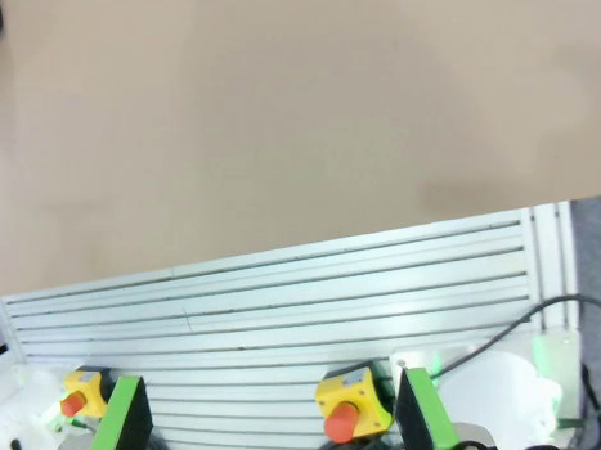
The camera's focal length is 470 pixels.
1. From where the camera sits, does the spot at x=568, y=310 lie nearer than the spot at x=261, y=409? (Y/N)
Y.
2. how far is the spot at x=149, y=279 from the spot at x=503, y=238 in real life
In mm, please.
Approximately 499 mm.
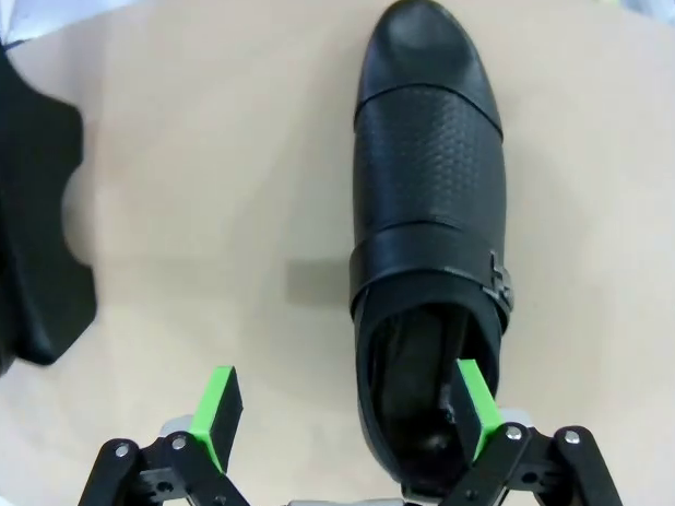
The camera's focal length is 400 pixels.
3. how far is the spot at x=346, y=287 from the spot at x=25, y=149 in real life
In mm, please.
Approximately 231 mm.
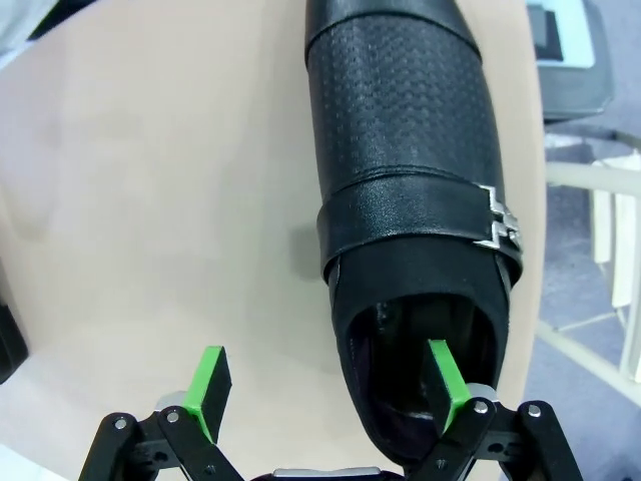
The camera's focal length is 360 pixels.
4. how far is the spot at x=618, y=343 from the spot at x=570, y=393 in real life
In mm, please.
Approximately 298 mm.
